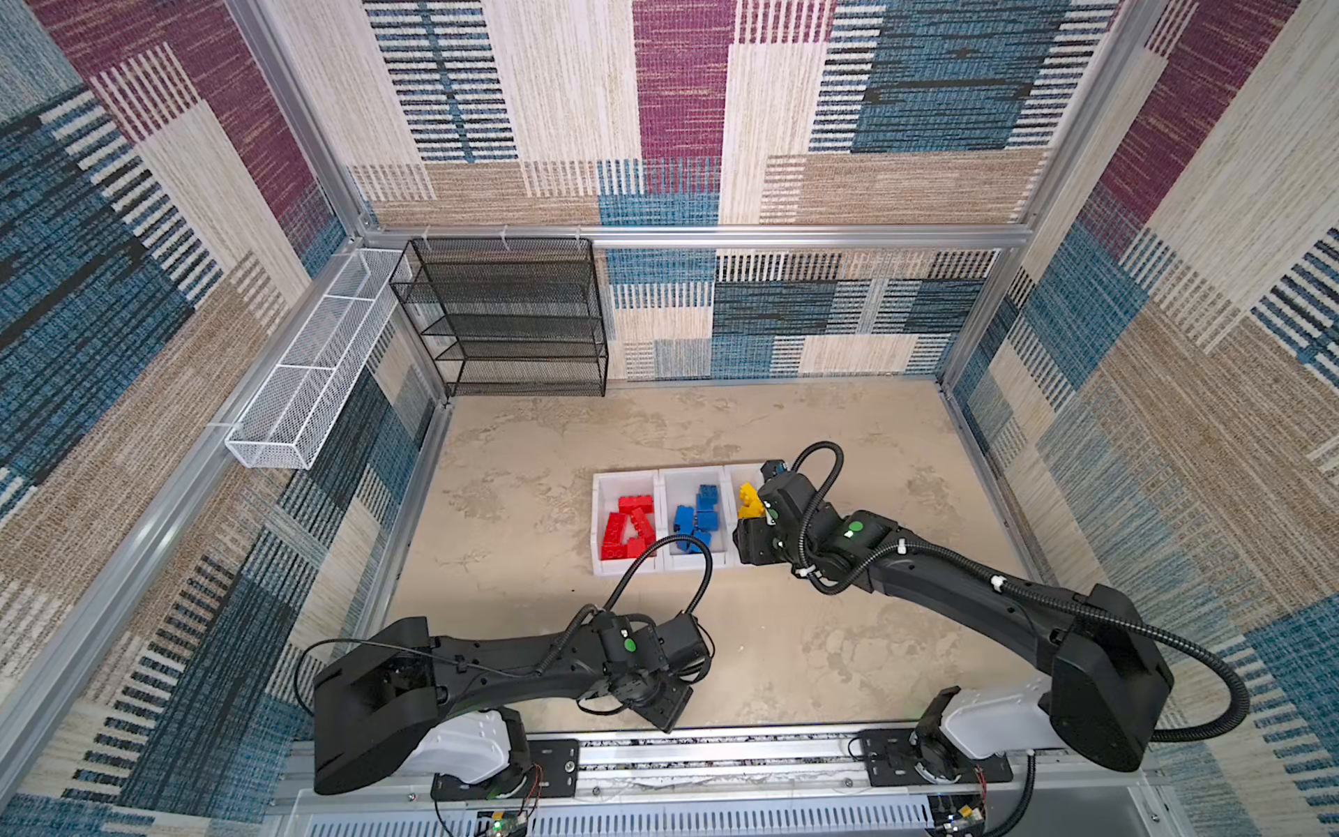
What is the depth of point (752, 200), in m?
0.93
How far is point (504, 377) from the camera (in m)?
1.23
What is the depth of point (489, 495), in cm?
104.2
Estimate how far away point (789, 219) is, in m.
0.96
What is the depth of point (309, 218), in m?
0.84
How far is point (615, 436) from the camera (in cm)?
114.1
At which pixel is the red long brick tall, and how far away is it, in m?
(613, 547), 0.942 m
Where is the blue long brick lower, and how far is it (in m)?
(707, 519), 0.995 m
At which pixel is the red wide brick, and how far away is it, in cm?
(628, 504), 99.4 cm
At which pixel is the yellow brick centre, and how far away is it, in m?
(750, 501), 0.983 m
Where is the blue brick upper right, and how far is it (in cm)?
(683, 524), 95.0 cm
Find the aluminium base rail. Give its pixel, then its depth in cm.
(637, 784), 73.9 cm
